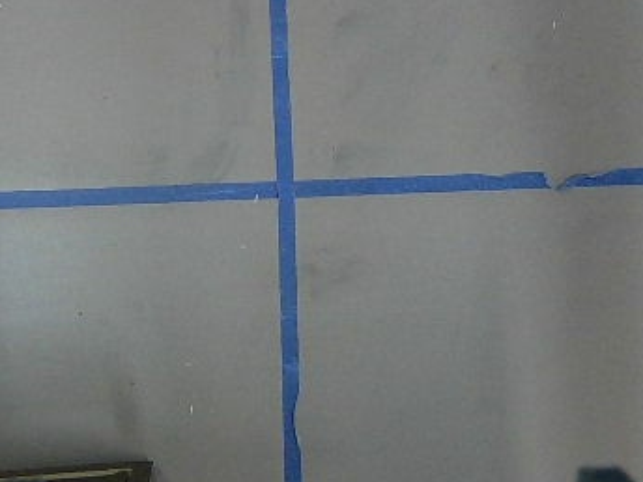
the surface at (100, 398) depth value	50.1 cm
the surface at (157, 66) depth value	48.7 cm
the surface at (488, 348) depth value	52.9 cm
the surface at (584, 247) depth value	53.1 cm
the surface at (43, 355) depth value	49.4 cm
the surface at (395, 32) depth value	50.4 cm
